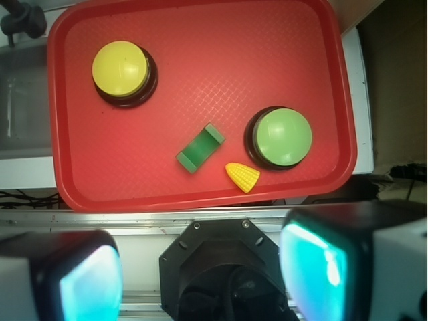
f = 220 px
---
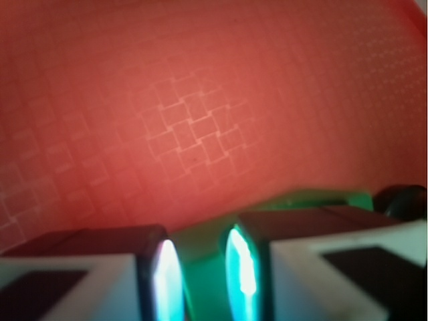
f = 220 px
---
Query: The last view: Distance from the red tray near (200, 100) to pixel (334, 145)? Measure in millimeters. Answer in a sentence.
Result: The direct distance between pixel (334, 145) and the red tray near (200, 100) works out to 68mm.
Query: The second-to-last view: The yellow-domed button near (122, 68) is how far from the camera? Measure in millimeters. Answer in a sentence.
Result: The camera sees the yellow-domed button near (122, 68) at a depth of 266mm.
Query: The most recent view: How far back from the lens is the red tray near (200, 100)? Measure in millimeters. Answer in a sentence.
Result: The red tray near (200, 100) has a depth from the camera of 84mm.
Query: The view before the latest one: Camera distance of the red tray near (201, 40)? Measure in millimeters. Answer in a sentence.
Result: The range from the camera to the red tray near (201, 40) is 306mm.
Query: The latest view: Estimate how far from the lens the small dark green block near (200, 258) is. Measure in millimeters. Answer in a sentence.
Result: Seen from the camera, the small dark green block near (200, 258) lies at a depth of 77mm.
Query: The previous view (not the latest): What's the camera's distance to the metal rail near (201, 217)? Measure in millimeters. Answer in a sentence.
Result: Along the camera's viewing axis, the metal rail near (201, 217) is 283mm out.
